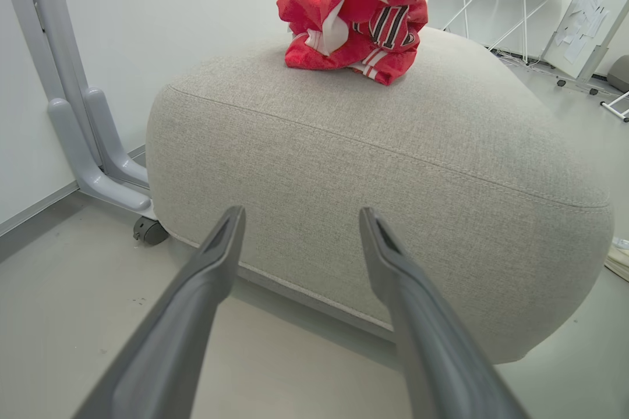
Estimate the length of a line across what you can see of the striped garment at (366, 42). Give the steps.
Physical size ≈ 14.7 cm
Edges: (291, 42), (419, 42)
Size in the image = 419 − 291 = 128 px
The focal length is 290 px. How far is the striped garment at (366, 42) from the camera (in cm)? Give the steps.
Distance from the camera = focal length × physical size ÷ size in the image = 290 × 14.7 ÷ 128 = 33.3 cm
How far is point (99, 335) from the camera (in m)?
0.391
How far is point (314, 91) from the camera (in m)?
0.304
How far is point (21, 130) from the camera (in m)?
0.417
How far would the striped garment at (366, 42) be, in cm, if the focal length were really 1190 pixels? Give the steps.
Distance from the camera = focal length × physical size ÷ size in the image = 1190 × 14.7 ÷ 128 = 136.7 cm
